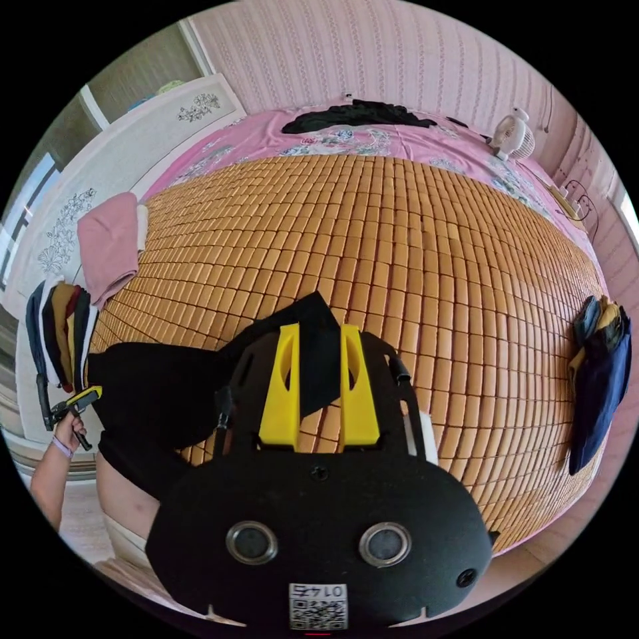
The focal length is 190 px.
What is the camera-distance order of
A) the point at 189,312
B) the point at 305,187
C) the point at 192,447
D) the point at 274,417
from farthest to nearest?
the point at 305,187 > the point at 189,312 > the point at 192,447 > the point at 274,417

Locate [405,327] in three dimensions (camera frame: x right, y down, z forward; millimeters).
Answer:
(101, 1, 208)

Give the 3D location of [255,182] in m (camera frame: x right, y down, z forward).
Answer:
(-0.153, -0.341, 0.349)

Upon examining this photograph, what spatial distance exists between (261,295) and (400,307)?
18.3cm

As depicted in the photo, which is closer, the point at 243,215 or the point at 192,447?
the point at 192,447

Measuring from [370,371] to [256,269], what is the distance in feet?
0.788

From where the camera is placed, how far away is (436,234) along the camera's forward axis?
241 millimetres

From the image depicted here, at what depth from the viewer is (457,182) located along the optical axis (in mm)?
278

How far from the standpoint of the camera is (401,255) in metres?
0.237

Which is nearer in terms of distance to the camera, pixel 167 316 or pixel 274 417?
pixel 274 417

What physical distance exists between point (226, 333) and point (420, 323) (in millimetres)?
250

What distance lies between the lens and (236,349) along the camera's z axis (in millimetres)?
222

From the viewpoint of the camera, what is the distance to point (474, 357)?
0.181 metres

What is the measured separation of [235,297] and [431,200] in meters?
0.385

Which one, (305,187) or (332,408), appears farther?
(305,187)

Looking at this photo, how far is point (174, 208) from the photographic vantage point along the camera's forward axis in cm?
39.9

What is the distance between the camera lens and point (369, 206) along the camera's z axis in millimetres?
274

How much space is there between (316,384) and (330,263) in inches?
6.30

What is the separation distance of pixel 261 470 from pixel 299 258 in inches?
10.08

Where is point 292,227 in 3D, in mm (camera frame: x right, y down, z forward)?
(-46, -161, 279)

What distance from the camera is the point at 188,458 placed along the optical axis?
0.594 feet

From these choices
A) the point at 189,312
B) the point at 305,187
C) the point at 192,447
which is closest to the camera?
the point at 192,447

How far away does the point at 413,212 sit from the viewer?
0.258 m
